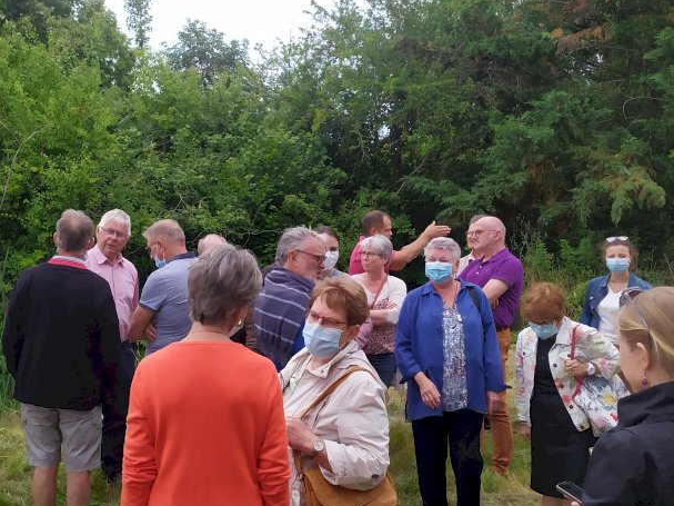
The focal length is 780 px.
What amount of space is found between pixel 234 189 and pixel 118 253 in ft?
23.7

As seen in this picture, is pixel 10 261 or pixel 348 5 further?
pixel 348 5

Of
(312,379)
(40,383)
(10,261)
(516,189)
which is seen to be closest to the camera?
(312,379)

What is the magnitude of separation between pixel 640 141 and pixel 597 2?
2.58m

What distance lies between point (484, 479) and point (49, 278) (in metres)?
3.48

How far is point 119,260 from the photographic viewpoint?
5303 millimetres

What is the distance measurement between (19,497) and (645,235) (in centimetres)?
1175

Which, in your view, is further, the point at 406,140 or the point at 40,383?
the point at 406,140

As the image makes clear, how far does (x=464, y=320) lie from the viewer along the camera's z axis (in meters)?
4.78

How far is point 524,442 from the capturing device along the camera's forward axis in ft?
22.8

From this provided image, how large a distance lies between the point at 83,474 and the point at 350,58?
1234 cm

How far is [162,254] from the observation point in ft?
16.7

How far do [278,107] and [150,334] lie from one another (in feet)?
35.6

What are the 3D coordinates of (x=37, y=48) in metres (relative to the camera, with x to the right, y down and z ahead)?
(-4.65, -3.18, 11.71)

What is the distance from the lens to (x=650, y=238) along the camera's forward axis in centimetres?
1394

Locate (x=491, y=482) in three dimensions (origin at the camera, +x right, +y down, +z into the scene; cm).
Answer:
(110, 165, 576)

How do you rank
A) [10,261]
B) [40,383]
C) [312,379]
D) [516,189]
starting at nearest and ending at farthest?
[312,379]
[40,383]
[10,261]
[516,189]

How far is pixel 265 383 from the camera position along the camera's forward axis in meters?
2.33

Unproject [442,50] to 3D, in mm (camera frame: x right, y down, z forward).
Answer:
(1917, -3724, 14697)

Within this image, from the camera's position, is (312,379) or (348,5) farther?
(348,5)

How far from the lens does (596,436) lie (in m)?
4.33

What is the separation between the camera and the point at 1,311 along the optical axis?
7.67 meters

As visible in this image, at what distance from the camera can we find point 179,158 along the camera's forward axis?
1250cm
